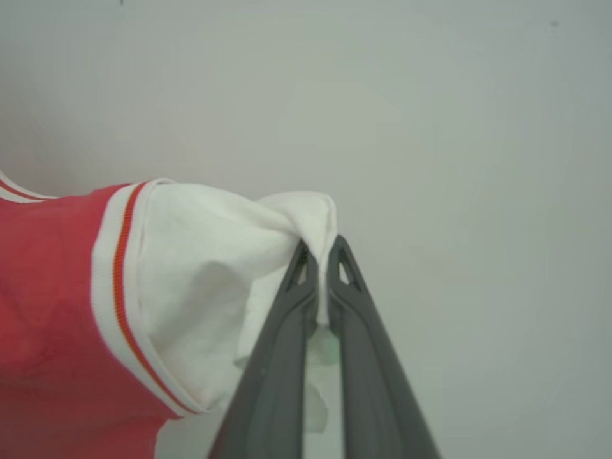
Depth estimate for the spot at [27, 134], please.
29.4cm
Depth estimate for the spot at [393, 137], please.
22.6cm
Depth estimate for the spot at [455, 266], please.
26.0cm
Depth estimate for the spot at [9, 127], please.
29.2cm
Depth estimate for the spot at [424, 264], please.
26.0cm
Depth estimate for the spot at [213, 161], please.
29.0cm
